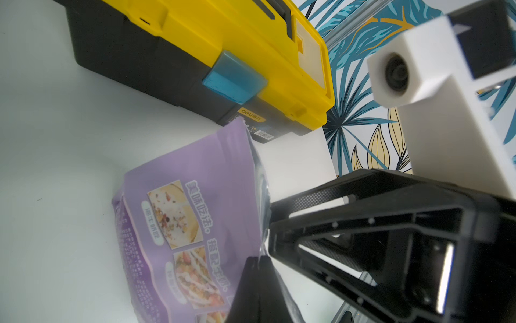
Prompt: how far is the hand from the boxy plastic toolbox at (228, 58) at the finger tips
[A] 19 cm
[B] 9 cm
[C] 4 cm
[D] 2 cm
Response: [A] 19 cm

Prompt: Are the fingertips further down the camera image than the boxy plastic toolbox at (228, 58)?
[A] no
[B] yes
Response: [B] yes

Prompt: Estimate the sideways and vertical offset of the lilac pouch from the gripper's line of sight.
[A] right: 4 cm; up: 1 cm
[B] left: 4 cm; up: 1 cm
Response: [B] left: 4 cm; up: 1 cm

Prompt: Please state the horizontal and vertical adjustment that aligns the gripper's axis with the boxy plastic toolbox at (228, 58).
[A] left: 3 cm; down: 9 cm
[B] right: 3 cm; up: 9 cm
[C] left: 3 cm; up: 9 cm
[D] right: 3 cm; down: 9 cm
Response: [C] left: 3 cm; up: 9 cm

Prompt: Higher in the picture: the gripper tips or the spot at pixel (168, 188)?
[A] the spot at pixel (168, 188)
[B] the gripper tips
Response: [A] the spot at pixel (168, 188)

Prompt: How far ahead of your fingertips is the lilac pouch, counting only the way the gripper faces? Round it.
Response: 3 cm

